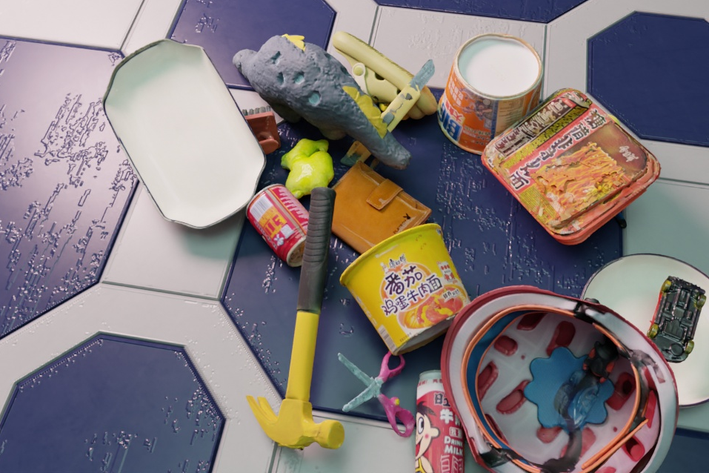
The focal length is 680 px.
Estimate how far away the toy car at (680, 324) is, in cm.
78.3
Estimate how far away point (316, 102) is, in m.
0.892
